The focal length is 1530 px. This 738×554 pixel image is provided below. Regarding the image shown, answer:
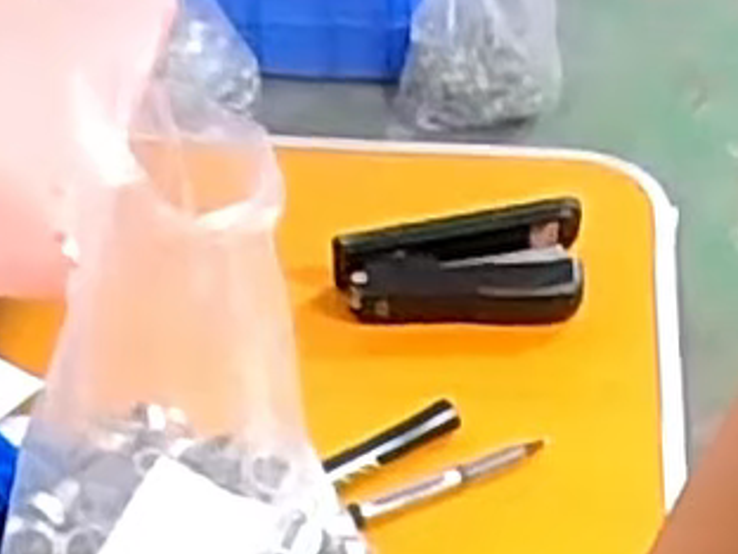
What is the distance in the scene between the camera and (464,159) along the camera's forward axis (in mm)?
839

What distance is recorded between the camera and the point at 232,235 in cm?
49.2

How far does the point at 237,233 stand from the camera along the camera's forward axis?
1.611 ft

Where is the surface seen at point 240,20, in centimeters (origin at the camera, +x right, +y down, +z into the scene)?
(-15.9, -31.5, 189.1)

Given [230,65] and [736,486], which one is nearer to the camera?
[736,486]

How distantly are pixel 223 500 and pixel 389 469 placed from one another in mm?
112

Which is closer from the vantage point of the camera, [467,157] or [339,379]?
[339,379]

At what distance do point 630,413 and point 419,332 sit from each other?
0.361 ft

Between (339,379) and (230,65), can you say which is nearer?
(339,379)

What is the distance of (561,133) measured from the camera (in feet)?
6.721

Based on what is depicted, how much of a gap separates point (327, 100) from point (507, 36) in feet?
0.809

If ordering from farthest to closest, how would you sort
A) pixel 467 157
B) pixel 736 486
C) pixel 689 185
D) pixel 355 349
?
pixel 689 185 > pixel 467 157 > pixel 355 349 > pixel 736 486

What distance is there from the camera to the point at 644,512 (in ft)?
2.262

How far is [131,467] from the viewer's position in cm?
63.0

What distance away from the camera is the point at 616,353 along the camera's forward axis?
75.0cm

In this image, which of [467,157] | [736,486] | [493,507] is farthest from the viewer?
[467,157]

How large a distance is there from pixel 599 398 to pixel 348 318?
13.3 cm

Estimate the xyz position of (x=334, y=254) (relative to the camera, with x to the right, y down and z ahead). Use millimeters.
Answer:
(-17, -11, 776)

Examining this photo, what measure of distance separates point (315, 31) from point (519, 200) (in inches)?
47.20

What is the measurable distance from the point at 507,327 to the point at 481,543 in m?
0.130

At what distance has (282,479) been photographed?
61.7cm

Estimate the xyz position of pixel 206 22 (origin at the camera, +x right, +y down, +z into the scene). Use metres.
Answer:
(-0.192, -0.301, 1.823)

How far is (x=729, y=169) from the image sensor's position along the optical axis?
1843mm
